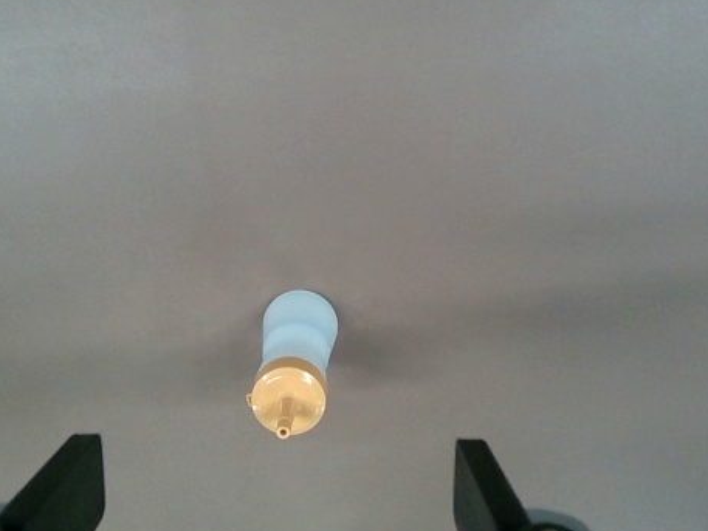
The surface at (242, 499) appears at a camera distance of 0.628 meters.
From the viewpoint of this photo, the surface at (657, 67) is 0.526 meters away.
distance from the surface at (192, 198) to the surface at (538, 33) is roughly 0.339 meters
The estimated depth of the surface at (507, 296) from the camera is 0.578 meters.
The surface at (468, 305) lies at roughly 0.579 meters from the camera.
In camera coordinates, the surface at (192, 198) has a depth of 0.543 meters.
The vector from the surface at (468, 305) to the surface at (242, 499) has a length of 0.308 meters.
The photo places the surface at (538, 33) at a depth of 0.515 meters.
